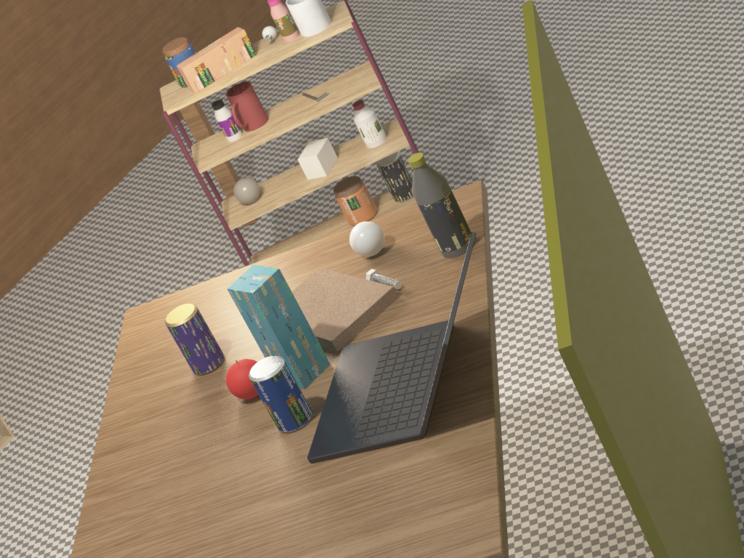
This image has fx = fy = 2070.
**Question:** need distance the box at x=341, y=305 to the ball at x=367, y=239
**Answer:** 0.6 ft

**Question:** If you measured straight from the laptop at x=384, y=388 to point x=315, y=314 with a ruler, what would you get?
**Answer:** 1.1 ft

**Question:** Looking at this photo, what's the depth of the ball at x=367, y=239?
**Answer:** 12.7 ft

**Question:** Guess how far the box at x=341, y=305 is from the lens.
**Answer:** 12.4 ft

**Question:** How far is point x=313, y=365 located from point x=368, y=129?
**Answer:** 5.6 ft

